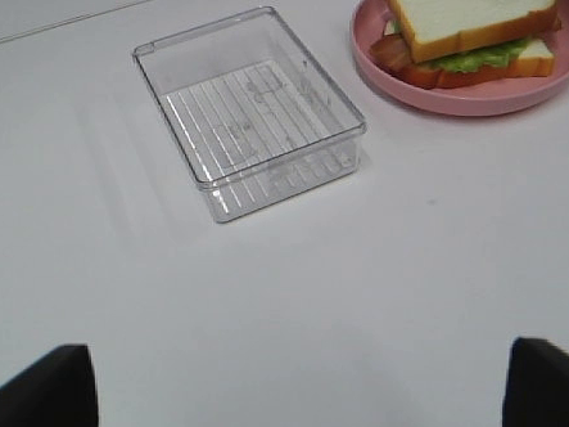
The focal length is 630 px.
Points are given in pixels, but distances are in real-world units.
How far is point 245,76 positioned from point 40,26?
0.246 metres

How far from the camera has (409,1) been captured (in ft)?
1.786

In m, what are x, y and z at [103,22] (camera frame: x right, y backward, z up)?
(-0.189, -0.672, 0.199)

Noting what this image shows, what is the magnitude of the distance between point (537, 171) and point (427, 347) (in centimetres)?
17.9

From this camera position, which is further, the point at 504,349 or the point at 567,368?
the point at 504,349

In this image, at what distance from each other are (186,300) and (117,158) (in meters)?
0.162

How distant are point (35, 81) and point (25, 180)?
0.443 ft

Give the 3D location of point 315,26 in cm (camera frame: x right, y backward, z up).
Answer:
(3.1, -63.5, 18.6)

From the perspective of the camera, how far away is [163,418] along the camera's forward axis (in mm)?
378

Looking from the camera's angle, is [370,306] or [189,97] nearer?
[370,306]

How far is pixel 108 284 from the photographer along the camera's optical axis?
17.59 inches

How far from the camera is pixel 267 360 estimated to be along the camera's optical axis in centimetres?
39.6

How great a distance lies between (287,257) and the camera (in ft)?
1.470

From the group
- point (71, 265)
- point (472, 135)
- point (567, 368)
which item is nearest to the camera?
point (567, 368)

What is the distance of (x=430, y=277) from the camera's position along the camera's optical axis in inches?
16.78

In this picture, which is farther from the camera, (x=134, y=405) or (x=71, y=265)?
(x=71, y=265)

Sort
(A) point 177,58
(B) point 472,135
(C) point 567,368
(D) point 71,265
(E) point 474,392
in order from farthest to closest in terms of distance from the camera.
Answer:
(A) point 177,58 > (B) point 472,135 > (D) point 71,265 > (E) point 474,392 > (C) point 567,368

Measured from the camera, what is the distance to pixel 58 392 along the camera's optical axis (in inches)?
4.04

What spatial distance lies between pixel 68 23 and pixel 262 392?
0.476 meters

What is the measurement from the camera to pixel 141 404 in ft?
1.262

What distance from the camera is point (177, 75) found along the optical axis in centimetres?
57.8

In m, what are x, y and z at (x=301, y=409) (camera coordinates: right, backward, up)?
(0.010, -0.373, -0.115)

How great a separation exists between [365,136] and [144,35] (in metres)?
0.271
